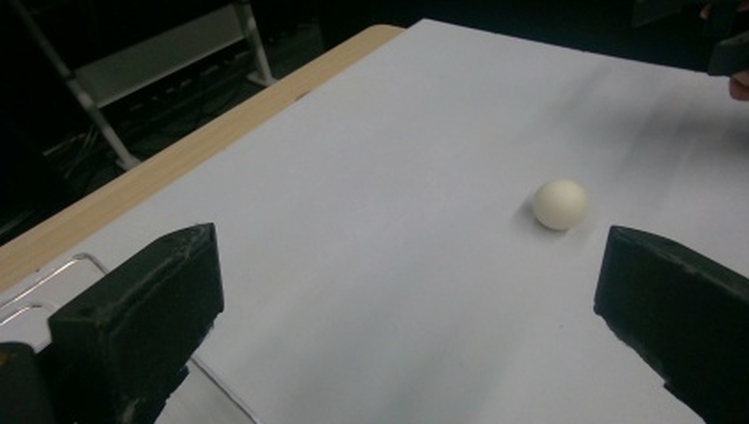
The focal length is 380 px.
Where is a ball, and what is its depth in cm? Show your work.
Position in the image: (559, 202)
Edges: (559, 179), (559, 230)
Size in pixels = 230 - 179 = 51 px
Real size ≈ 4.0 cm
Depth = focal length × real size / size in pixels = 380 × 4.0 / 51 = 29.8 cm
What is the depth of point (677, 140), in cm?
37.3
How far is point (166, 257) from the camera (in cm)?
7.0
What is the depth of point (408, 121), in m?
0.440
